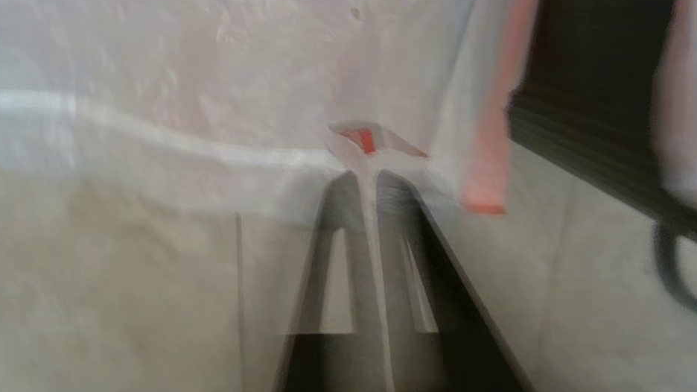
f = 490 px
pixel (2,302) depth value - 39.8 cm
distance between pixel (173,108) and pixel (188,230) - 19.2 cm
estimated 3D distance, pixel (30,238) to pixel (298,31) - 31.4 cm
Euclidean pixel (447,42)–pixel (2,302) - 40.9 cm
